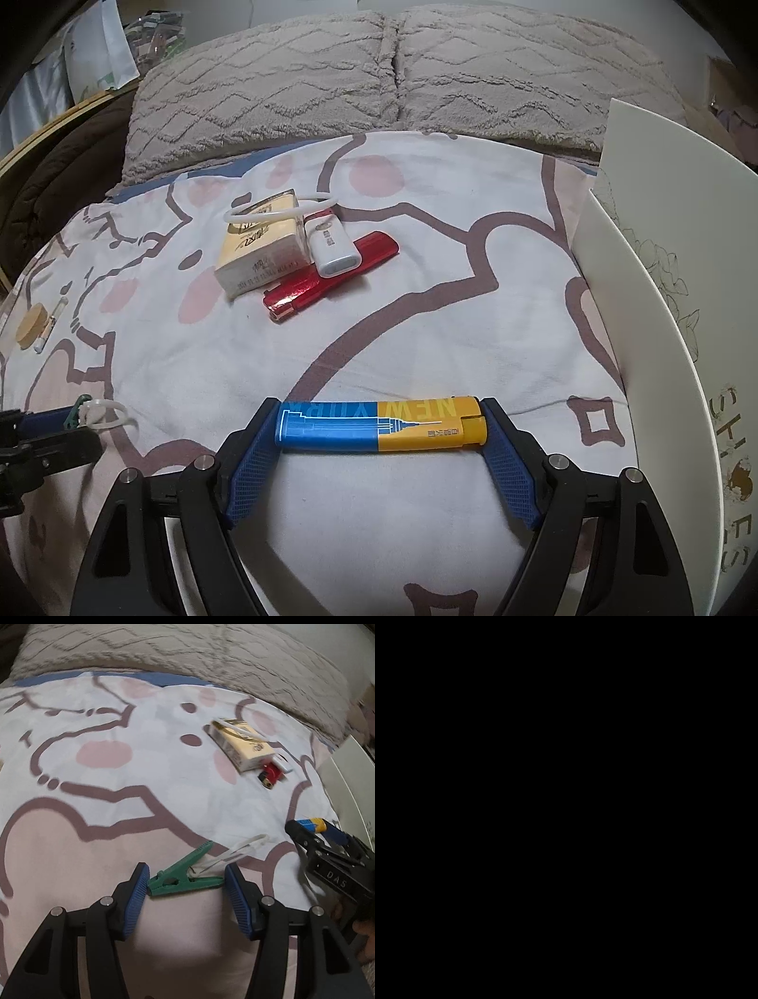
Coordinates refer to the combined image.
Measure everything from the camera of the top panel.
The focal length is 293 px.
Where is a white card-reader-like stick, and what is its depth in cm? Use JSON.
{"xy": [334, 245], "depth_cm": 14.9}
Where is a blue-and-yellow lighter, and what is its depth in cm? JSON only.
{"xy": [381, 424], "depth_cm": 9.9}
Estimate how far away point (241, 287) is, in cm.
15.4
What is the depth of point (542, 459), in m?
0.071
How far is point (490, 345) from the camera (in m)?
0.121
